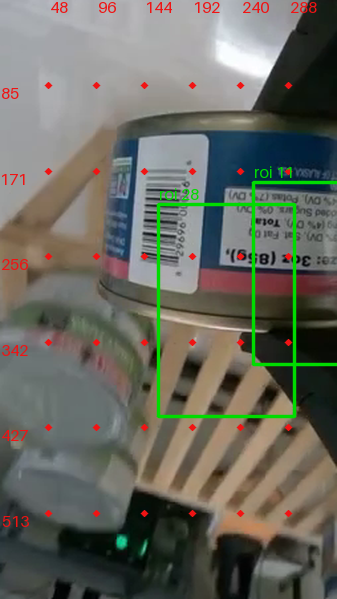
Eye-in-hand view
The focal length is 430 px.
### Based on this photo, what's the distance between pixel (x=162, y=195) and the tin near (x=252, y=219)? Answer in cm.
2.0

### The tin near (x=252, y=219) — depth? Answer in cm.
8.2

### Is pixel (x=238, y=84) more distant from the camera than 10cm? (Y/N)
Y

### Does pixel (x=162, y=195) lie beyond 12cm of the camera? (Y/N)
N

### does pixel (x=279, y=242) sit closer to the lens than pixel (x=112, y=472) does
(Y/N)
Y

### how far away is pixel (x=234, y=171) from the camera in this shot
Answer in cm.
8.1

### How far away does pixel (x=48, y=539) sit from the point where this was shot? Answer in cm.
219.0

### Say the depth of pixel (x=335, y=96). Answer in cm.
7.3

